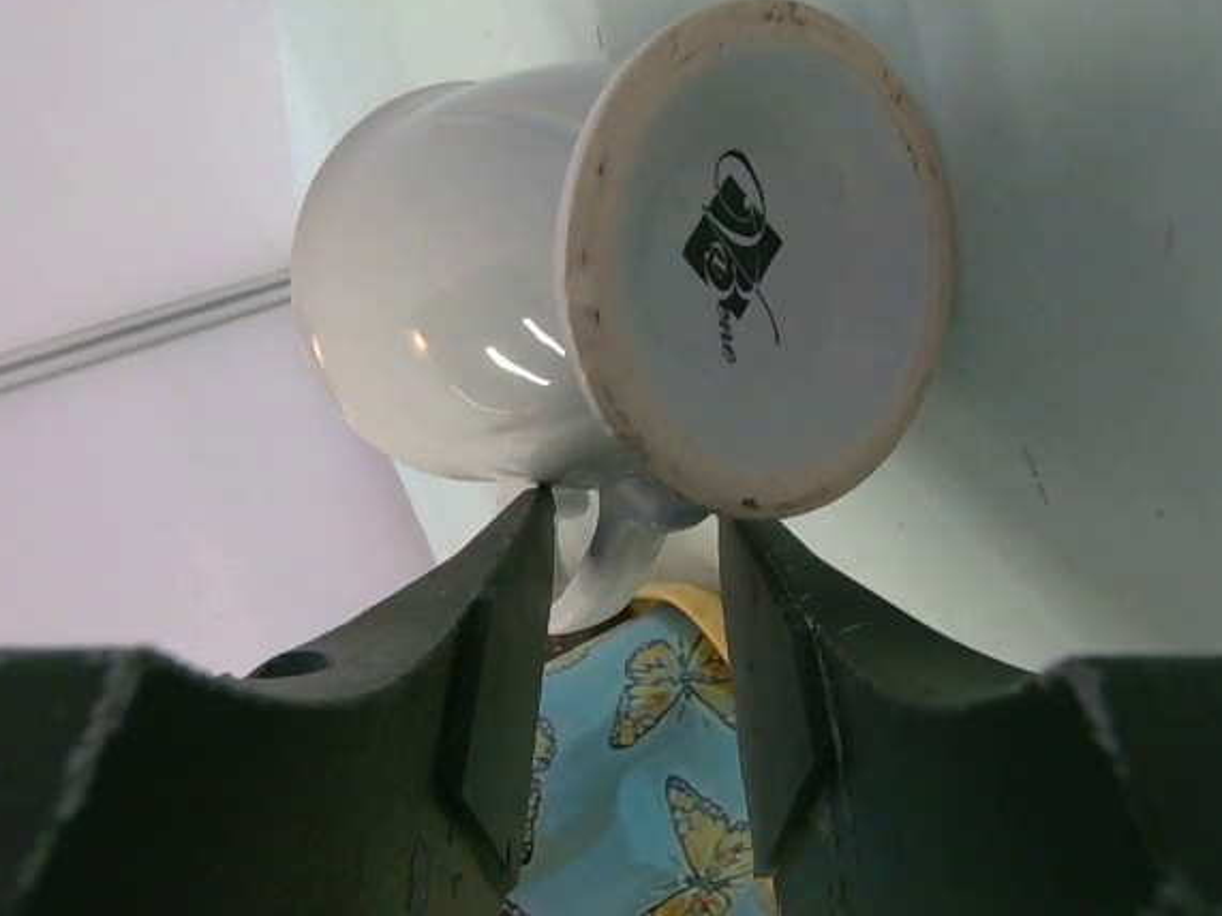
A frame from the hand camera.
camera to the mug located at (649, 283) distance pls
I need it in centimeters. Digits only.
10.0
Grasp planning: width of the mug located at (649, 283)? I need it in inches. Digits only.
4.1
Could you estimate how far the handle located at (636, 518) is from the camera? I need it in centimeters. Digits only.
14.4
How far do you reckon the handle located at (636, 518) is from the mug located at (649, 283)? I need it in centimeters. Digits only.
5.6
